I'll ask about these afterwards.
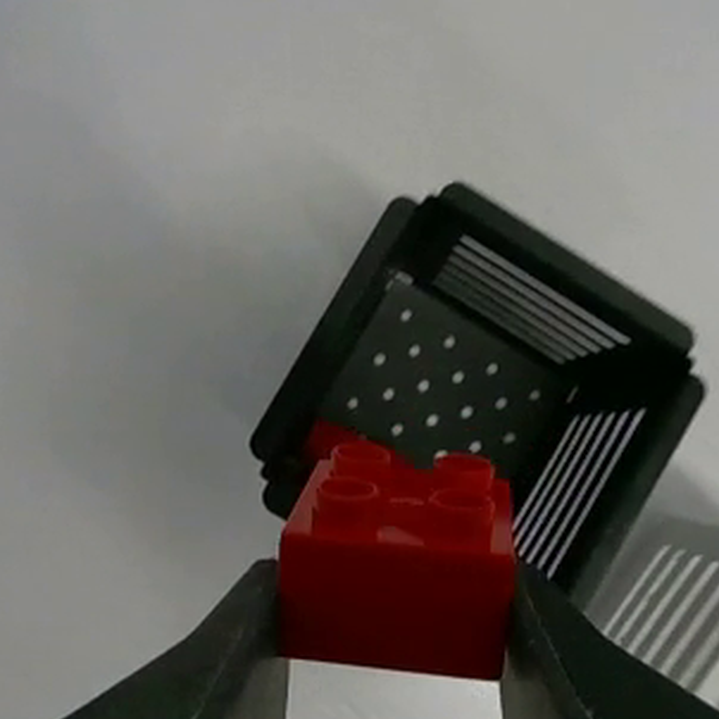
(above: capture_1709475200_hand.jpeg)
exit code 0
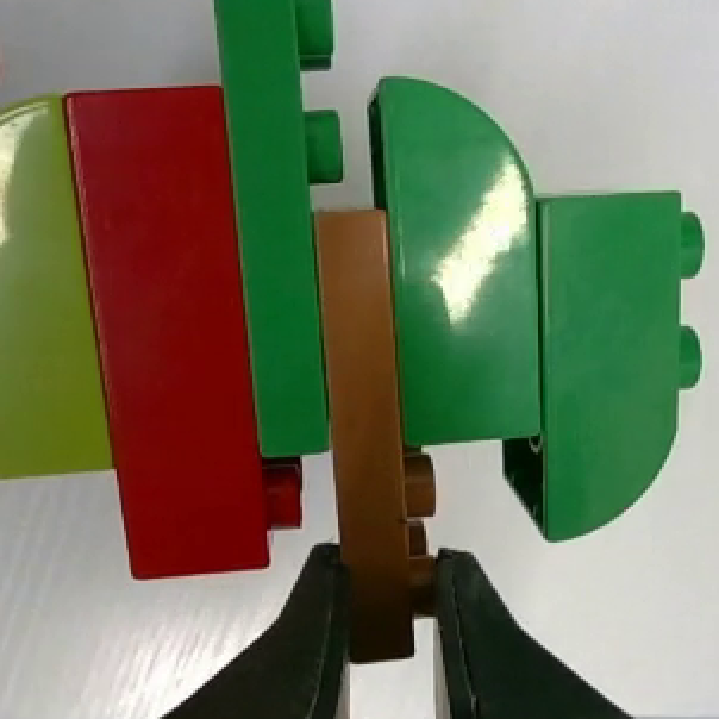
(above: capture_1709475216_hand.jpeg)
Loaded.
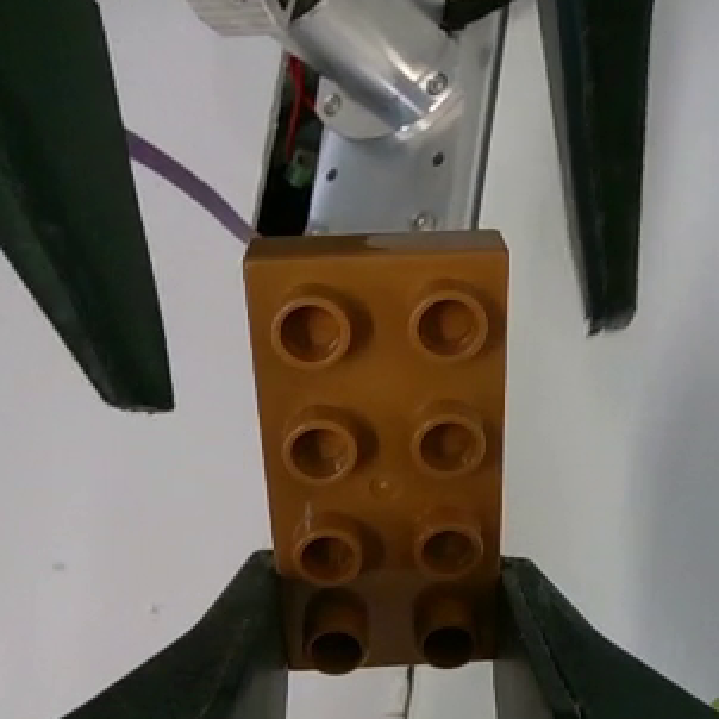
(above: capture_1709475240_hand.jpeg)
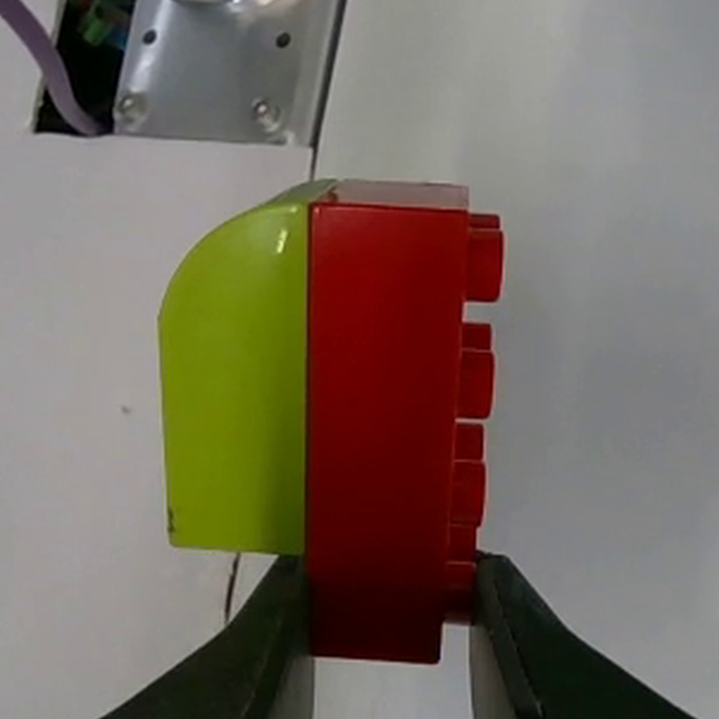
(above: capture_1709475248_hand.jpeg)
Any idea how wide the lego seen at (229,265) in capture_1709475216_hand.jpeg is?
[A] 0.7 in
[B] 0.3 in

[A]

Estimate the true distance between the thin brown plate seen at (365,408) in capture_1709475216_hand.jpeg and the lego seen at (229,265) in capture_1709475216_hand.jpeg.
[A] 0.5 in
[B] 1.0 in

[B]

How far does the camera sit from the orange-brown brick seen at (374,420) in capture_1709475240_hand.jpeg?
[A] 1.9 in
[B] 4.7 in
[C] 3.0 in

[B]

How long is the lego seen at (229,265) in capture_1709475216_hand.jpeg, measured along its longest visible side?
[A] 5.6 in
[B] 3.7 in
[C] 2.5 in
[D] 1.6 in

[C]

